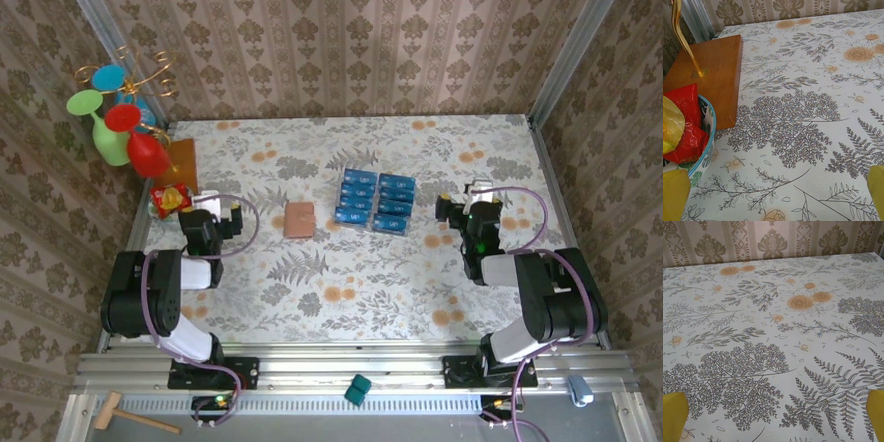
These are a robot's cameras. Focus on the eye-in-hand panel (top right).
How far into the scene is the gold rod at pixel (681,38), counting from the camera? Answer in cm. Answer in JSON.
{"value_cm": 23.9}
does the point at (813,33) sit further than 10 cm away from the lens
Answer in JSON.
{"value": true}
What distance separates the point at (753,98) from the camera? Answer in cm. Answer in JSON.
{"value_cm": 24.7}
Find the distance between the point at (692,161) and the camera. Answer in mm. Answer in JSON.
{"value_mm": 174}
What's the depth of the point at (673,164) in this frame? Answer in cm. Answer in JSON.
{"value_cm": 18.4}
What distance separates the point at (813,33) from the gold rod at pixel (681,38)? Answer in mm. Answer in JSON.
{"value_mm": 225}
